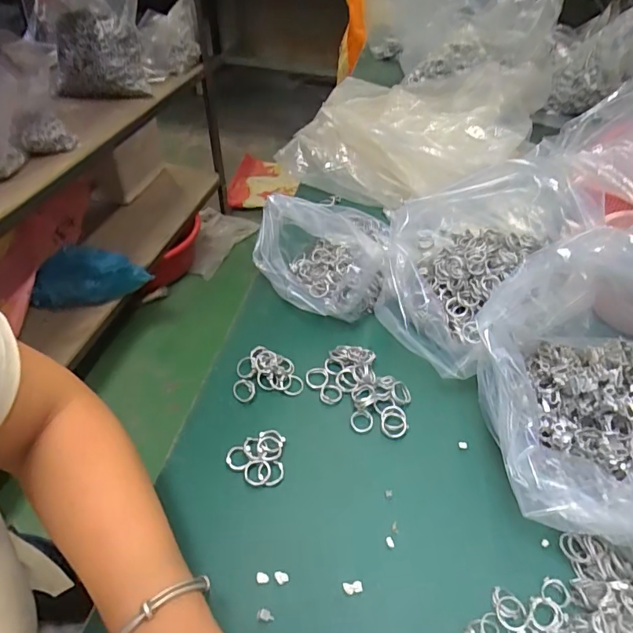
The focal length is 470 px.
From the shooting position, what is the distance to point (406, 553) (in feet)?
1.117

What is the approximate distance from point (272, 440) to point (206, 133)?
205.6cm

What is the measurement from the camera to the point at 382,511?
36.0 cm

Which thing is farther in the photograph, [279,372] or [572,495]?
[279,372]

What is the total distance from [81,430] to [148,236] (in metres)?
1.528

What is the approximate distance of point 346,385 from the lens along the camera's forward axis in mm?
443

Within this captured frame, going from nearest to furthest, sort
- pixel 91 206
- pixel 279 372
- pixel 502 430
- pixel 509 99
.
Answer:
pixel 502 430 → pixel 279 372 → pixel 509 99 → pixel 91 206

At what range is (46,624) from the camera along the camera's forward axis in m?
0.347

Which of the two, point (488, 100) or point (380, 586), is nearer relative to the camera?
point (380, 586)

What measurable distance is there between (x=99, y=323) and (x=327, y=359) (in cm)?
96.3

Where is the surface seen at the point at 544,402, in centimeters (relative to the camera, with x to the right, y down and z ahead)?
(19.3, 7.3, 39.7)

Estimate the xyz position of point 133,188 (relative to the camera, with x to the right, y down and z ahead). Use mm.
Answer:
(-528, -369, 1359)

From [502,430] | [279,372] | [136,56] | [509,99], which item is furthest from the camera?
[136,56]

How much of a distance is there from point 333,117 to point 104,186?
3.121ft

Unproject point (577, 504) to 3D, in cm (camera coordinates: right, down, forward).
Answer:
(17.2, 12.4, 31.0)

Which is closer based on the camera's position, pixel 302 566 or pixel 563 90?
pixel 302 566

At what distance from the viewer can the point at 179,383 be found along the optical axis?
1.326 m

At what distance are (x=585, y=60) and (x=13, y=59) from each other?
3.702ft

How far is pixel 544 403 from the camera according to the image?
397mm

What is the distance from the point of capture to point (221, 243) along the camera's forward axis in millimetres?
1689

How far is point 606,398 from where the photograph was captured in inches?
13.95

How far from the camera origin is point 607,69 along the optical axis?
81.7 centimetres

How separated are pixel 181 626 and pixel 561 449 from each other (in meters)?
0.292
